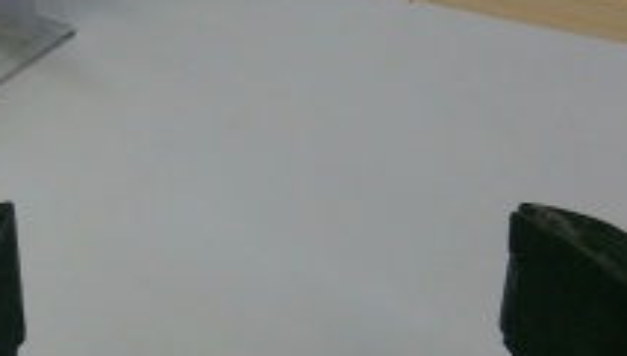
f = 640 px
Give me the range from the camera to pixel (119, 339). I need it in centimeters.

approx. 21.7 cm

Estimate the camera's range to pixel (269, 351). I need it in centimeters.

approx. 21.5 cm

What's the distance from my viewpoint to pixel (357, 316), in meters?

approx. 0.226 m

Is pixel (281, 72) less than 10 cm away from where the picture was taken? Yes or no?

no

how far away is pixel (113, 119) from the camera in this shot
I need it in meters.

approx. 0.307 m

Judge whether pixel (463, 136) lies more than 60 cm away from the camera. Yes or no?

no

